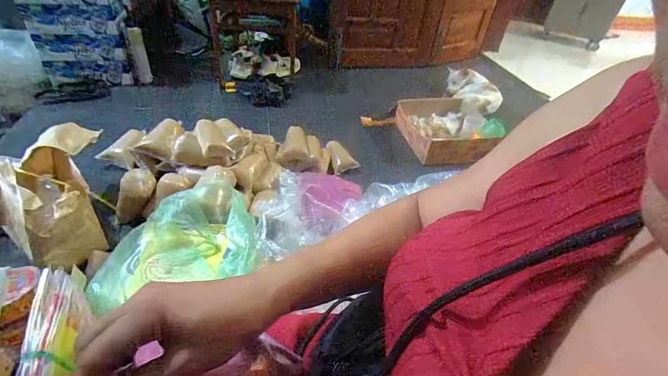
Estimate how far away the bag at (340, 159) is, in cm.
137.7
